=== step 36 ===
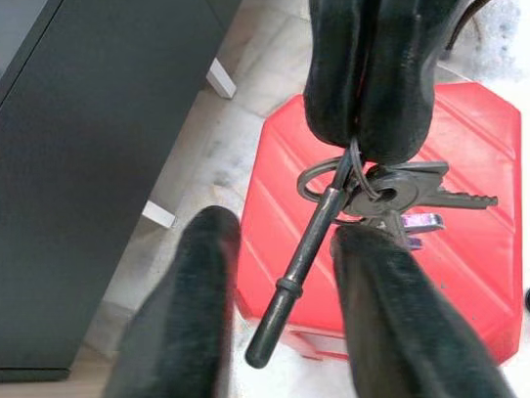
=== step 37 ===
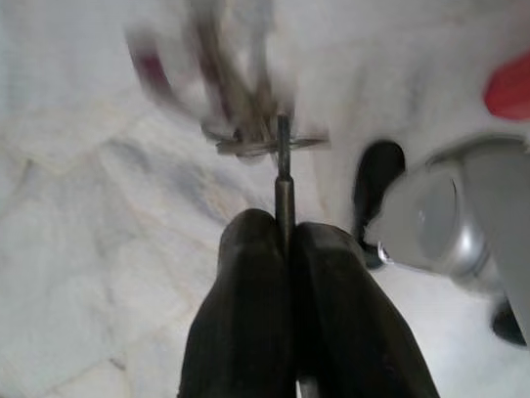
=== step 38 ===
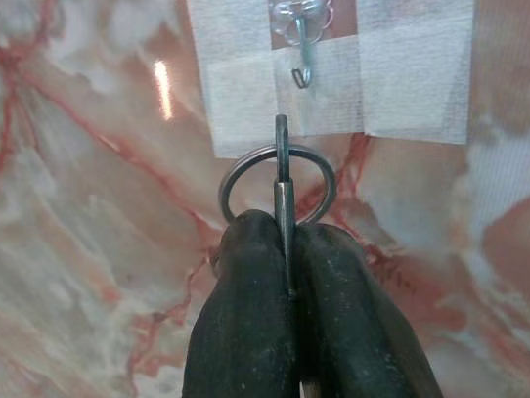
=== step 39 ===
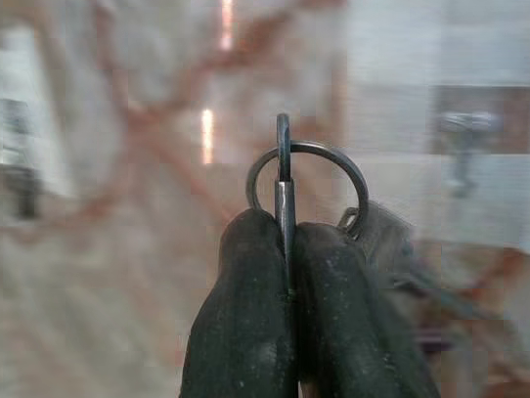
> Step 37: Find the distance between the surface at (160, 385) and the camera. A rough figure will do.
27 inches
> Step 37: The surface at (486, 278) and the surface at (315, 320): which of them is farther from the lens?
the surface at (486, 278)
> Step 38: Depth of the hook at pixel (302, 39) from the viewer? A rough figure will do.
6 inches
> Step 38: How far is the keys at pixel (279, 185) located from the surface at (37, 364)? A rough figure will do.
16 inches
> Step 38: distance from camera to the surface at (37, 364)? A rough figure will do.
16 inches
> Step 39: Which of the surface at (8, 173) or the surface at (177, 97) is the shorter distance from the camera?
the surface at (177, 97)
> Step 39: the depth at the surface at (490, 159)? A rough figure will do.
6 inches
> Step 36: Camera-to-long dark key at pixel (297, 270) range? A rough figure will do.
4 inches
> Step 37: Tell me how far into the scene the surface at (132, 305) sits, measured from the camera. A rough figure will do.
27 inches
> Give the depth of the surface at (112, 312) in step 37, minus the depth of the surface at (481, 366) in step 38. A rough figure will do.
20 inches
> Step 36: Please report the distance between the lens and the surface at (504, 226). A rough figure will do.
13 inches
